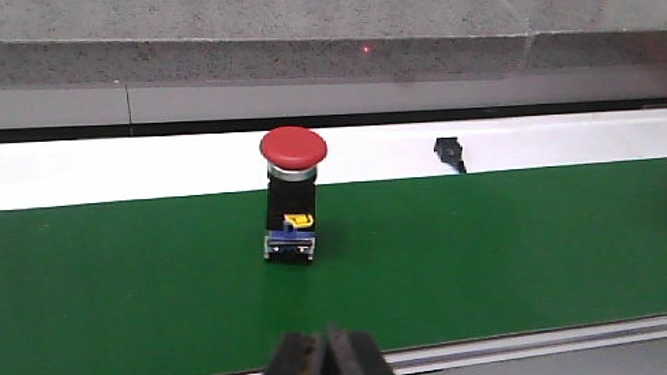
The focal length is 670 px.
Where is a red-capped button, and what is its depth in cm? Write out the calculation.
Position in the image: (291, 147)
Edges: (261, 147), (326, 147)
Apparent size = 326 − 261 = 65 px
Actual size ≈ 3.5 cm
Distance = focal length × actual size / apparent size = 670 × 3.5 / 65 = 36.1 cm
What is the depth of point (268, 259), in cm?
40.4
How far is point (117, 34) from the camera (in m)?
0.553
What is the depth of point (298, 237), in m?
0.386
